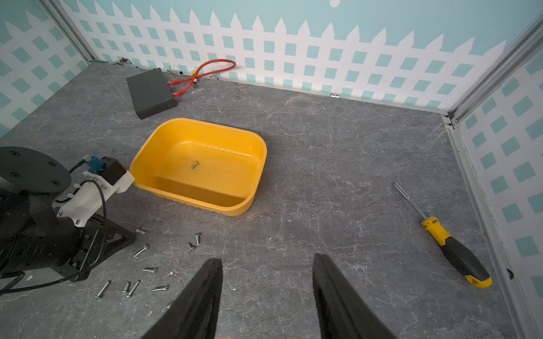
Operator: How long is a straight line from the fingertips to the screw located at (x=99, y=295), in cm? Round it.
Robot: 37 centimeters.
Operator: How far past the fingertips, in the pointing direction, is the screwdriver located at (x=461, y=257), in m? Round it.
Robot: 0.15 meters.
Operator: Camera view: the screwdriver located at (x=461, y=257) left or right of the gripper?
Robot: Right.
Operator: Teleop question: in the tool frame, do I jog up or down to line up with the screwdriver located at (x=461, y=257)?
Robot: Down.
